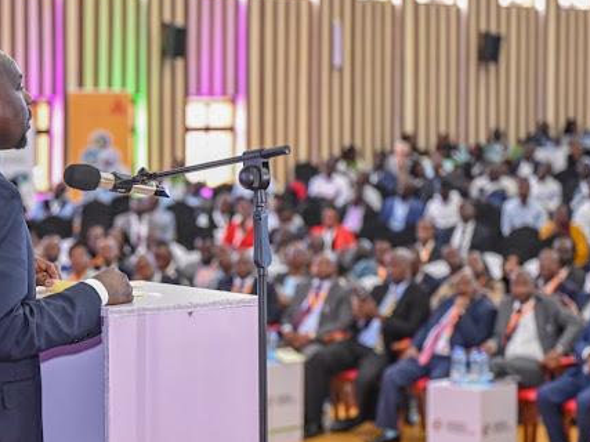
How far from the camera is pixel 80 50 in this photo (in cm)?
1894

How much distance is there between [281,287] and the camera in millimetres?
11857

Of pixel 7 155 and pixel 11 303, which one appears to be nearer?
pixel 11 303

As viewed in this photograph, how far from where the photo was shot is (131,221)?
1555 cm

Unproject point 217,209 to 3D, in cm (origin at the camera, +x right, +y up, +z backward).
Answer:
(-84, 13, -1644)

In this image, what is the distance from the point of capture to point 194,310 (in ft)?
10.2

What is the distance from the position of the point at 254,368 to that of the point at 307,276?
27.0 feet

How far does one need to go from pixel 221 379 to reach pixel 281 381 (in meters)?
6.58

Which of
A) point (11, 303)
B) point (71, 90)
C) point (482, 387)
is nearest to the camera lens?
point (11, 303)

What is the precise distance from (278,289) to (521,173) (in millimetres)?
6924

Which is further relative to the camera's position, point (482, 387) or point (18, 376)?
point (482, 387)

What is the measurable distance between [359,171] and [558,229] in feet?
14.6

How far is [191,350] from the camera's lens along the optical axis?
3116mm

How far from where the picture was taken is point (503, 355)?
945 centimetres

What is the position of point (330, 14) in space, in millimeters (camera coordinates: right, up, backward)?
(486, 2800, -20734)

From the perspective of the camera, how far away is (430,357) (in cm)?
968

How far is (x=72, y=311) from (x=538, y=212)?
12.6 metres

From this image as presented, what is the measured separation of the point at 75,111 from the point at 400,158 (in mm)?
4450

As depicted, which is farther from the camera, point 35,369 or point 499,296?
point 499,296

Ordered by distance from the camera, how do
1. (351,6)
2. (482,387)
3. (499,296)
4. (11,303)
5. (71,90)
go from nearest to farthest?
1. (11,303)
2. (482,387)
3. (499,296)
4. (71,90)
5. (351,6)

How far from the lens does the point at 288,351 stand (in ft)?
33.2

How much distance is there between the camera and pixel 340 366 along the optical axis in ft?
33.5

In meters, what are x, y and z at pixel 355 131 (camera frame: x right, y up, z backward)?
(0.84, 1.24, -21.18)
